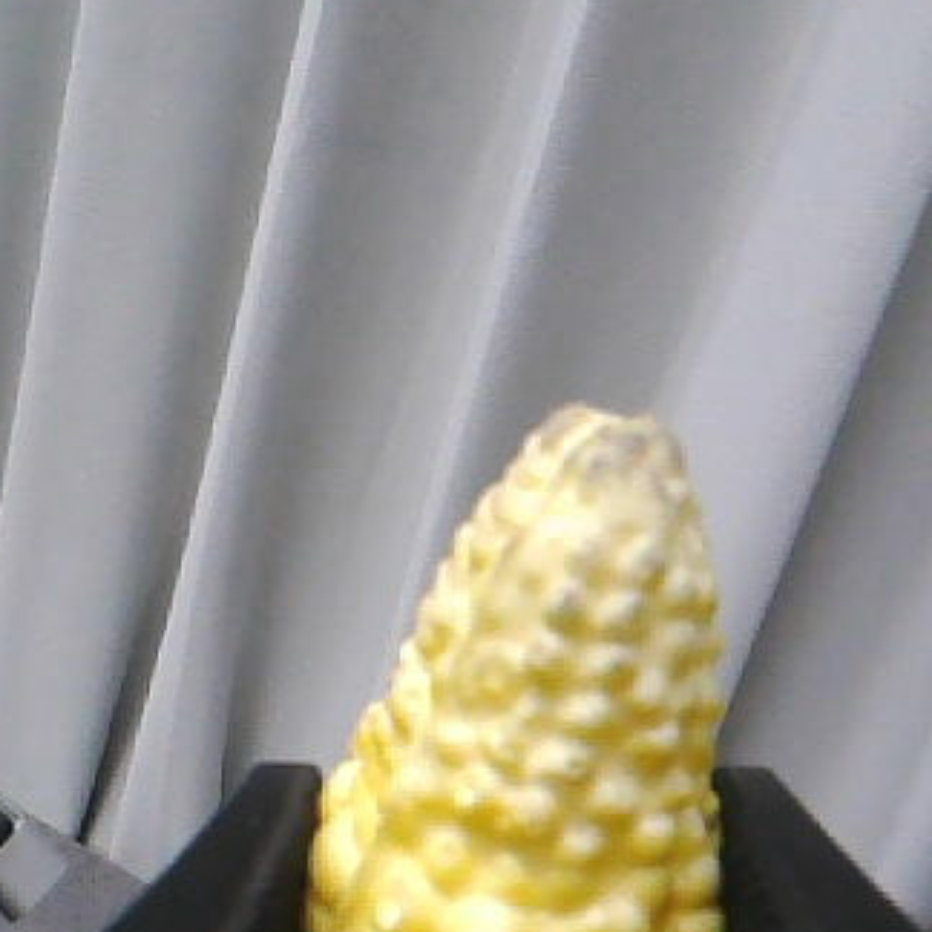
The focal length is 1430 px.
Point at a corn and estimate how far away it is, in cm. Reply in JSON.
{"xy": [513, 921], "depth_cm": 9.6}
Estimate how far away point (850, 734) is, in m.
0.664
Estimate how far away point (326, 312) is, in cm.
68.0
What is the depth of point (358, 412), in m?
0.712
